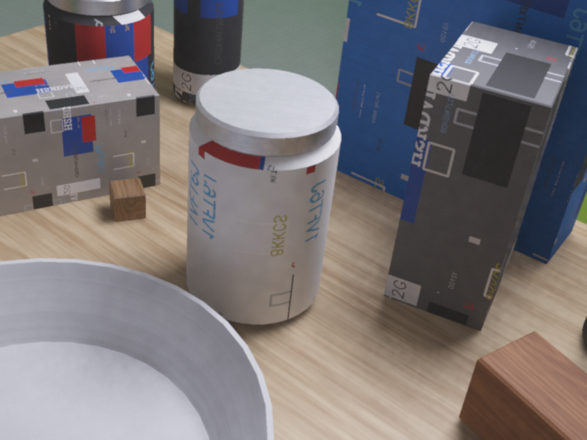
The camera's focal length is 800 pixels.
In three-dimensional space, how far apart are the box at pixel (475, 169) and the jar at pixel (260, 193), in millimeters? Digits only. 125
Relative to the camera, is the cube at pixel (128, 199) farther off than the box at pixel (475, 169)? yes
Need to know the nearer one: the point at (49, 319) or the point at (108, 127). point at (49, 319)
